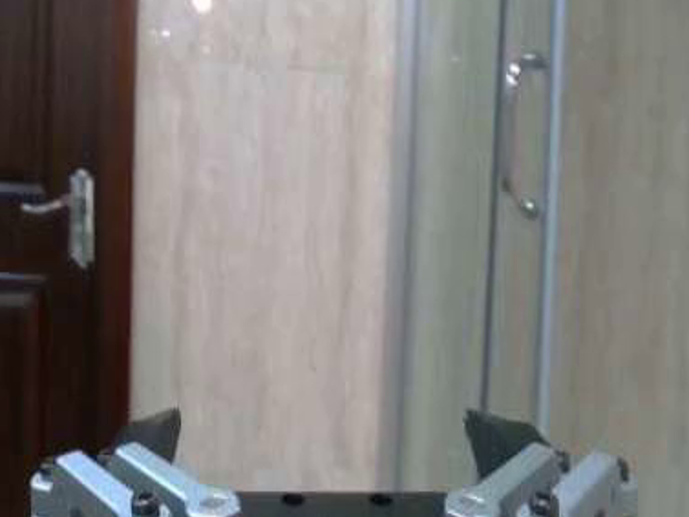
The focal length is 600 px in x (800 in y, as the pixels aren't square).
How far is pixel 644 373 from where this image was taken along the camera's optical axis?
140.8 cm

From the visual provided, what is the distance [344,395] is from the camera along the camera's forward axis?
125.0cm

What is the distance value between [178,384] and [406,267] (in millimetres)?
497

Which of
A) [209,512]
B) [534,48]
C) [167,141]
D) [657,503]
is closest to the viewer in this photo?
[209,512]

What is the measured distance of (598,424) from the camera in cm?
139.0

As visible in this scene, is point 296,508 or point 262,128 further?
point 262,128

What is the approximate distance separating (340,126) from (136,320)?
1.654ft

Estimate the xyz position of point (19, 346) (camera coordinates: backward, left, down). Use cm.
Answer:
(-118.5, 68.1, 13.8)

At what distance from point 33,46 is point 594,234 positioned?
1.240 m

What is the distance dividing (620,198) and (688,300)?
0.815 feet

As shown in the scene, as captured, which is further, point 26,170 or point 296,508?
point 26,170

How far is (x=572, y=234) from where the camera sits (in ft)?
4.374

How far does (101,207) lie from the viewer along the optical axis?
109.8 cm

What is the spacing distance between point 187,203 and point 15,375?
0.463 meters

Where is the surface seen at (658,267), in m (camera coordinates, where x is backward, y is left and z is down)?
(-1.400, -0.704, 0.013)

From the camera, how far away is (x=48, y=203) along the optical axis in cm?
117.8

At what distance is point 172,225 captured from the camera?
1.145 metres

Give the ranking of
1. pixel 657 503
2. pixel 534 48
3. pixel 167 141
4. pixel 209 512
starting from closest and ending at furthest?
1. pixel 209 512
2. pixel 534 48
3. pixel 167 141
4. pixel 657 503

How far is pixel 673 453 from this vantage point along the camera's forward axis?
1.437 metres

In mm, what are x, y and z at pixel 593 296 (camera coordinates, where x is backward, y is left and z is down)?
(-1367, -546, 61)

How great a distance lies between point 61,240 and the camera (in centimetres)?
118.8

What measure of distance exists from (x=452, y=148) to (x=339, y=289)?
0.322 m

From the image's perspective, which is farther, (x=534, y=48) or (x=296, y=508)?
(x=534, y=48)
